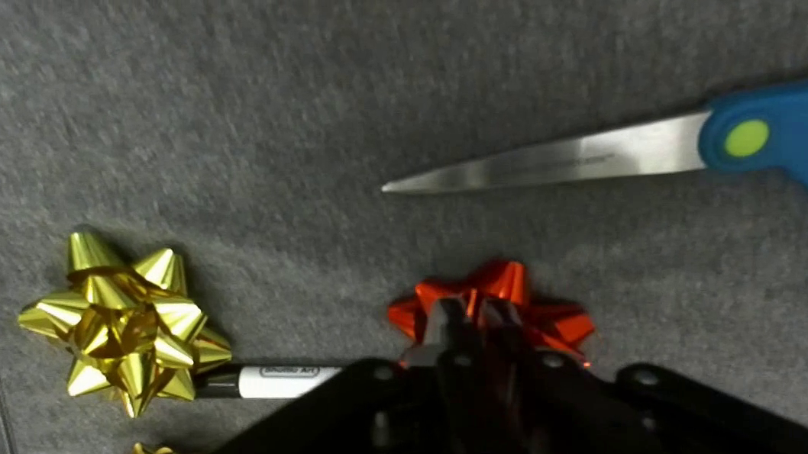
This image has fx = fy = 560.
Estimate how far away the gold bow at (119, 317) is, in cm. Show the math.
Physical size ≈ 6.7 cm
Edges: (68, 246), (177, 398)
Size in pixels = √((177 − 68)² + (398 − 246)²) = 187 px
Depth = focal length × physical size / size in pixels = 560 × 6.7 / 187 = 20.1 cm
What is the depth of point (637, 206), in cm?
16.8
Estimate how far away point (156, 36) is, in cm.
15.3
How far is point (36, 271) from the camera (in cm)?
20.9
